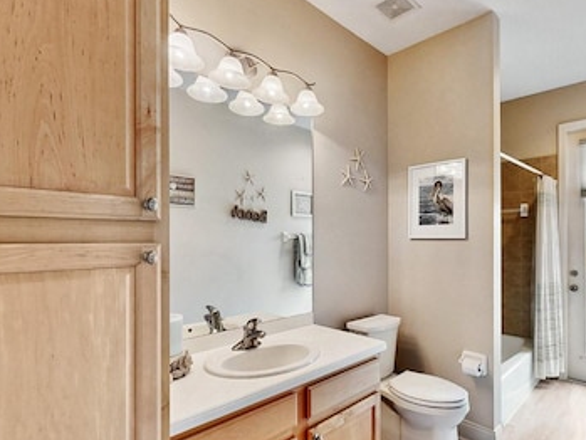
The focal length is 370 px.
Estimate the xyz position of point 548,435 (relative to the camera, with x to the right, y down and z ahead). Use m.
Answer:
(1.66, 1.40, 2.11)

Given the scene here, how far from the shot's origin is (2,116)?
78cm

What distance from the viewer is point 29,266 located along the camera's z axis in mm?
784

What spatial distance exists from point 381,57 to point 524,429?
2.74 metres

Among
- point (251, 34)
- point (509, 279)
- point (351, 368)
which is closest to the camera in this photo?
point (351, 368)

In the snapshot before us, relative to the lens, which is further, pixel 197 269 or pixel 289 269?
pixel 289 269

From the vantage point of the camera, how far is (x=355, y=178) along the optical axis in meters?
2.38

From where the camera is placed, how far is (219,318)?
175 centimetres

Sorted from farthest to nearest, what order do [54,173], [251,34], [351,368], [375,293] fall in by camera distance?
[375,293] > [251,34] > [351,368] > [54,173]

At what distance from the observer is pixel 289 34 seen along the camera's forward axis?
2111 millimetres

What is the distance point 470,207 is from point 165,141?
1860 mm

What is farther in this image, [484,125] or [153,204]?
[484,125]

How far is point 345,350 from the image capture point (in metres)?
1.61

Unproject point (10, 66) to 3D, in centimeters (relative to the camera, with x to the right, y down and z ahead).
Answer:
(-51, -28, 79)

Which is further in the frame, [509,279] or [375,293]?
[509,279]

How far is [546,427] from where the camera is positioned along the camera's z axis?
220 centimetres

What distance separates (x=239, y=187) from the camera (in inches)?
73.3

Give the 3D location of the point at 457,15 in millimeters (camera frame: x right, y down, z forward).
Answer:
(1020, -1229, 2176)

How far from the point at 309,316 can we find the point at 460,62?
181 cm

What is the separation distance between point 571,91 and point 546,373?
241 centimetres

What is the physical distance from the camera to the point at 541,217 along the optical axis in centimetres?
278

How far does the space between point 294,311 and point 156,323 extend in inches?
46.5

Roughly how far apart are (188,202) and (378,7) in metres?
1.58
